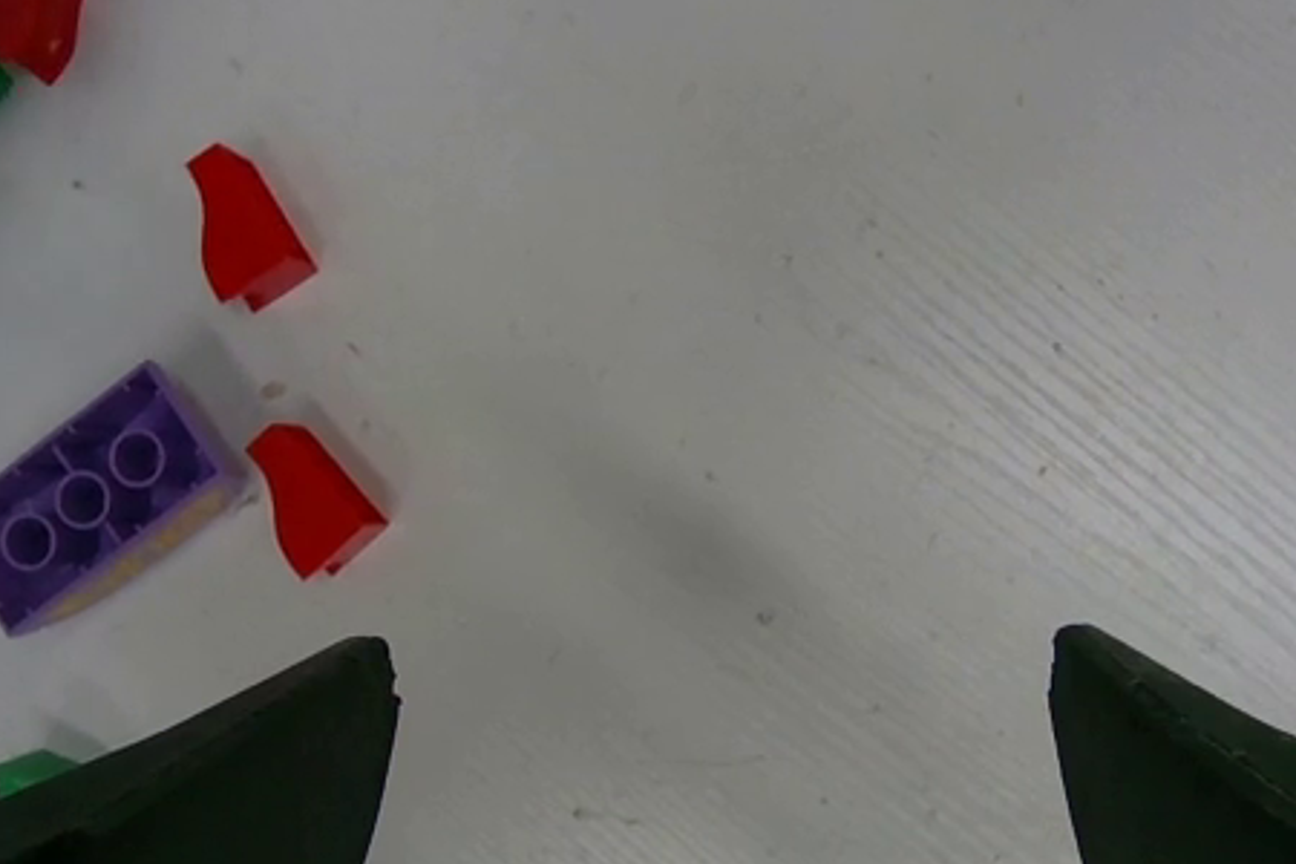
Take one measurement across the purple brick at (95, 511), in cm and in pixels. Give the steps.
True size ≈ 3.5 cm
Opposite edges: (43, 443), (139, 569)
Size in the image = √((139 - 43)² + (569 - 443)²) = 158 px
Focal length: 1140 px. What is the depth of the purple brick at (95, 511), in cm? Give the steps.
Distance = focal length × true size / size in the image = 1140 × 3.5 / 158 = 25.3 cm
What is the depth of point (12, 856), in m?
0.08
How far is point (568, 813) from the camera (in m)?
0.27
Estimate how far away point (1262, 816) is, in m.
0.09
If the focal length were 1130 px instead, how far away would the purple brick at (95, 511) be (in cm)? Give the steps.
Distance = focal length × true size / size in the image = 1130 × 3.5 / 158 = 25.0 cm
